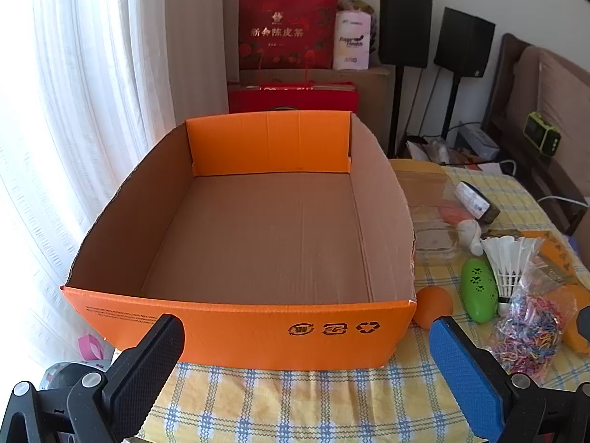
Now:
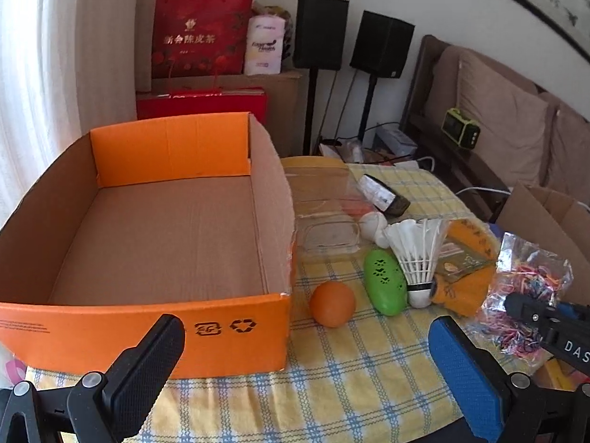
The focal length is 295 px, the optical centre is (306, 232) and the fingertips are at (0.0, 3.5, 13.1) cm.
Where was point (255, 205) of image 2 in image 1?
[357, 205]
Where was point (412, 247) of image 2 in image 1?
[508, 263]
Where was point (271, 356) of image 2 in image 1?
[375, 354]
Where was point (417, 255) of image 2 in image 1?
[511, 270]
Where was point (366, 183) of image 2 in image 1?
[463, 191]
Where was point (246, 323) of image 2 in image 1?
[372, 325]
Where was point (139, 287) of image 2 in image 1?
[241, 282]
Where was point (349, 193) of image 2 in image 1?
[446, 200]
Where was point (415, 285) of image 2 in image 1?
[506, 298]
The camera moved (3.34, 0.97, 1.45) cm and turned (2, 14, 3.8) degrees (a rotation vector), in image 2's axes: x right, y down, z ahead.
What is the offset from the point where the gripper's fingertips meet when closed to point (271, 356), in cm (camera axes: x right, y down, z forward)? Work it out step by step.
Same point in image 1: (375, 354)
Lens distortion: too large to triangulate
Estimated depth ≈ 18.2 cm
Right of the camera ≈ -2.3 cm
Down from the camera ≈ 8.2 cm
Offset = (right, down, depth) − fingertips = (-2.3, 8.2, 18.2) − (0.0, 3.5, 13.1) = (-2.3, 4.7, 5.1) cm
Between the fingers? no
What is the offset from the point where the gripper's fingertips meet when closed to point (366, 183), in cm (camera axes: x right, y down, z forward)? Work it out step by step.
Same point in image 1: (463, 191)
Lens distortion: too large to triangulate
Estimated depth ≈ 35.7 cm
Right of the camera ≈ 7.5 cm
Down from the camera ≈ -6.0 cm
Offset = (right, down, depth) − fingertips = (7.5, -6.0, 35.7) − (0.0, 3.5, 13.1) = (7.5, -9.5, 22.6) cm
Between the fingers? no
